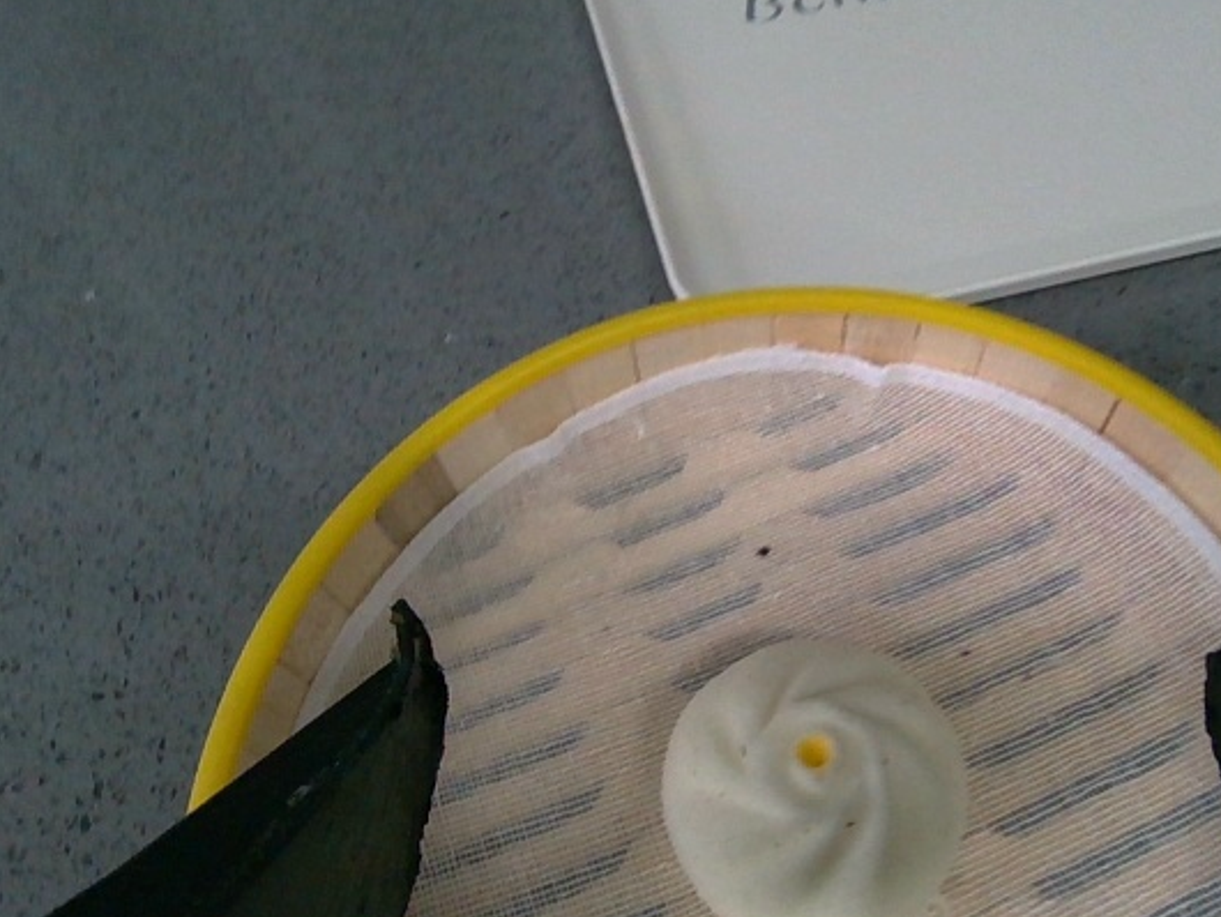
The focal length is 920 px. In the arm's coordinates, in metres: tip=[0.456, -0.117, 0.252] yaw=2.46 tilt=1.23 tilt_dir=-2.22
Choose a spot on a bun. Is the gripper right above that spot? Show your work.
Bun: pixel (814, 791)
Going straight down, the gripper lands at: (813, 878)
Error right in the picture ≈ 0.001 m
Error up in the picture ≈ 0.013 m
Picture right, in the arm's axes = (cos(yaw), sin(yaw)) = (cos(2.46), sin(2.46)) = (-0.777, 0.630)
Picture up, in the arm's axes = (-sin(yaw), cos(yaw)) = (-0.630, -0.777)
Move = error right × picture right + error up × picture up = 0.001 × (-0.777, 0.630) + 0.013 × (-0.630, -0.777) = (-0.009, -0.009) m
Goal = tip + move = (0.456, -0.117) + (-0.009, -0.009) = (0.447, -0.126) m
Length of the move = √((-0.009)² + (-0.009)²) = 0.013 m
Lined up (within 0.02 m)? 0.013 < 0.02, so yes
